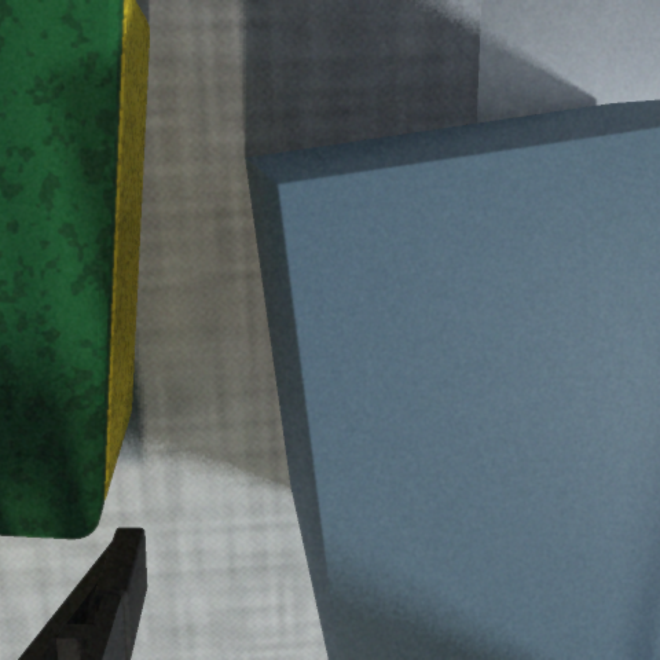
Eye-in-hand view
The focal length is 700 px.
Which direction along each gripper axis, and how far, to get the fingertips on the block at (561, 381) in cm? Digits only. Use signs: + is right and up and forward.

[+1.9, +5.2, -4.8]

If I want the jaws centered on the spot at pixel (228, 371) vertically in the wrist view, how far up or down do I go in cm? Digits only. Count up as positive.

+3.1

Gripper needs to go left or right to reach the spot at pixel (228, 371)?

left

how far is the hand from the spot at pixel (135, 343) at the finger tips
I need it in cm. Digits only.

5.0

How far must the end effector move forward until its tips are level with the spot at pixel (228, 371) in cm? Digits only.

1.4

